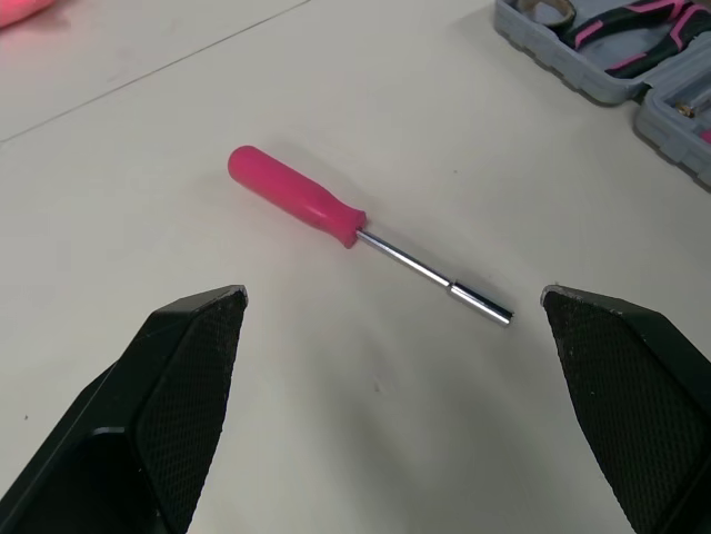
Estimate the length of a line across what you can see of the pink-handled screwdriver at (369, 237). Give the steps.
Physical span ≈ 16.9 cm
Edges: (230, 155), (510, 320)
Apparent span = √((510 − 230)² + (320 − 155)²) = 325 px
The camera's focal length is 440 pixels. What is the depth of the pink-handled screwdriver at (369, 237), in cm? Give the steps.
Distance from the camera = focal length × physical span ÷ apparent span = 440 × 16.9 ÷ 325 = 22.9 cm
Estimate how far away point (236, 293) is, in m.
0.094
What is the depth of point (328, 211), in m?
0.227
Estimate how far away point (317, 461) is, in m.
0.173
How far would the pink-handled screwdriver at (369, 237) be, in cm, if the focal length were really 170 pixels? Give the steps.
Distance from the camera = focal length × physical span ÷ apparent span = 170 × 16.9 ÷ 325 = 8.8 cm
